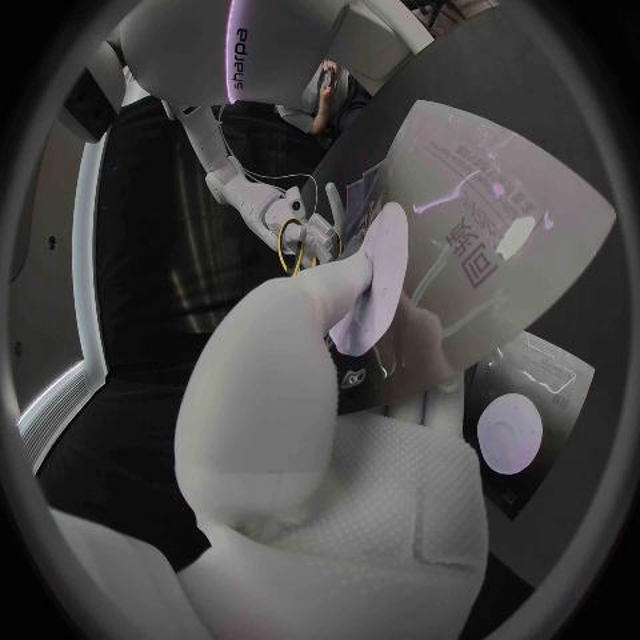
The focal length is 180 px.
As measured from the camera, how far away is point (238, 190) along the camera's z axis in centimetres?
36.0

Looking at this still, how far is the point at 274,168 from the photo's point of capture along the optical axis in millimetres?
926

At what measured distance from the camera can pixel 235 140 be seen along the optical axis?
0.820 metres

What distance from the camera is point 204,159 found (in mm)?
331

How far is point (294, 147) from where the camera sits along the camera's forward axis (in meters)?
0.974

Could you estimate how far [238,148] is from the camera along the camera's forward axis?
32.68 inches

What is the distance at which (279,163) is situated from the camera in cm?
93.7

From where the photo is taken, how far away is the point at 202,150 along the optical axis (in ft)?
1.027

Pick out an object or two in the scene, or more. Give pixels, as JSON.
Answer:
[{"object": "packet", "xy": [500, 254]}]
